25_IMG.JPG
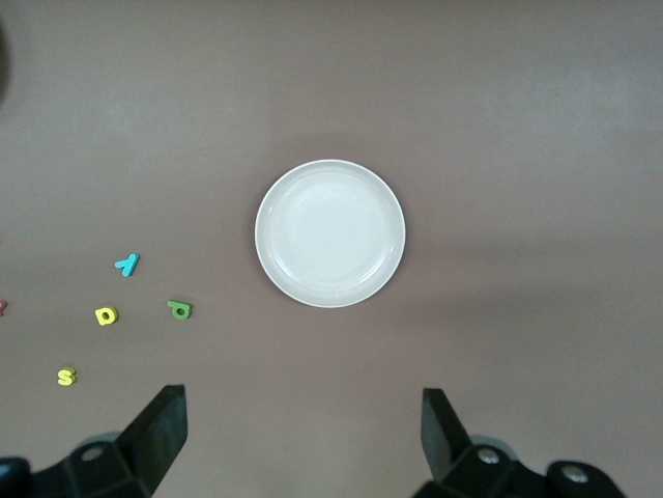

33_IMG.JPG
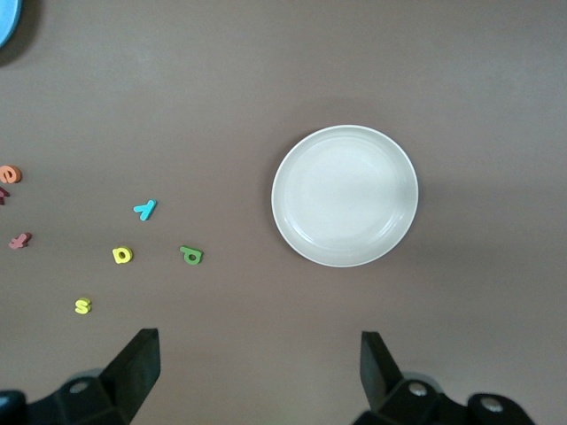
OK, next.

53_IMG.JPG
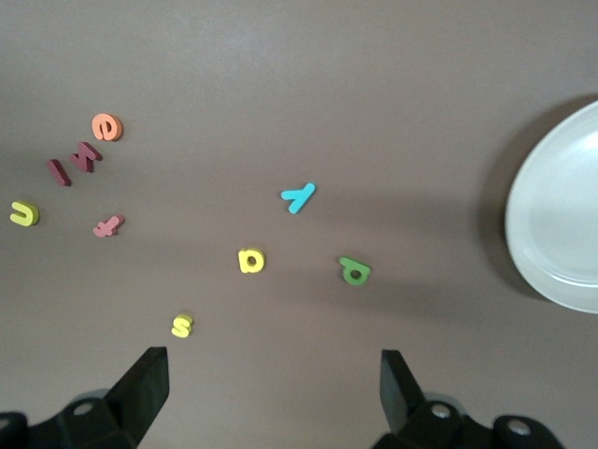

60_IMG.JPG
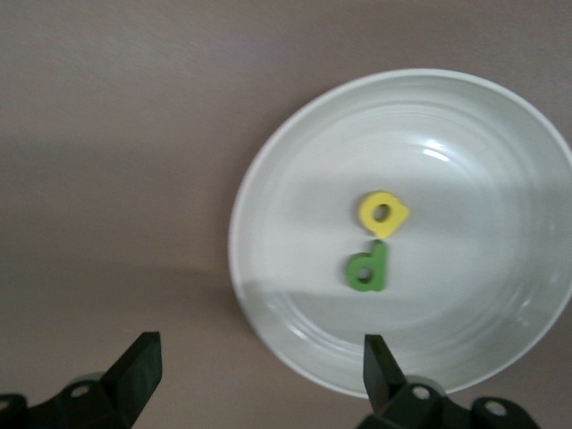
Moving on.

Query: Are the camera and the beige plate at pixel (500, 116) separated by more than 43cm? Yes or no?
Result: no
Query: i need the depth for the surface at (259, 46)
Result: Depth: 19.3cm.
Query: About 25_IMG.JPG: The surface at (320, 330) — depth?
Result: That's 57.9cm.
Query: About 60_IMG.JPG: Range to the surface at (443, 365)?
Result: Roughly 22.3cm.
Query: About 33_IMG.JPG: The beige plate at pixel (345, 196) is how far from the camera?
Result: It's roughly 48.3cm from the lens.
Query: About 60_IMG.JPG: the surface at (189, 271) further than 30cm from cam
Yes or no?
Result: no
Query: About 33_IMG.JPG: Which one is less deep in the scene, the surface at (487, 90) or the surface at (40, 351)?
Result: The surface at (487, 90) sits closer.
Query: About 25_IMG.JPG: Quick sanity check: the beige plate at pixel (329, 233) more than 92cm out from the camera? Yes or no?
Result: no
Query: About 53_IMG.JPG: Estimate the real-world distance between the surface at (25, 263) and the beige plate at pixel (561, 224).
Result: About 56.3cm.
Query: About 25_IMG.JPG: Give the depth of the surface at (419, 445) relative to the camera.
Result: The depth is 61.3cm.
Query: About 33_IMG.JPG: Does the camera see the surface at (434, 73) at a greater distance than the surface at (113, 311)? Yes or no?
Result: no
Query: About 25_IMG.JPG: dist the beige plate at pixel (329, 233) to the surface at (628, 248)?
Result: Just about 42.1cm.
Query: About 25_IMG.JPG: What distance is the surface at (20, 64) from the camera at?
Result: 50.7cm from the camera.
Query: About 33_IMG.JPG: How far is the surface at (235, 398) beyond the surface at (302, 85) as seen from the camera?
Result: 13.7cm behind.
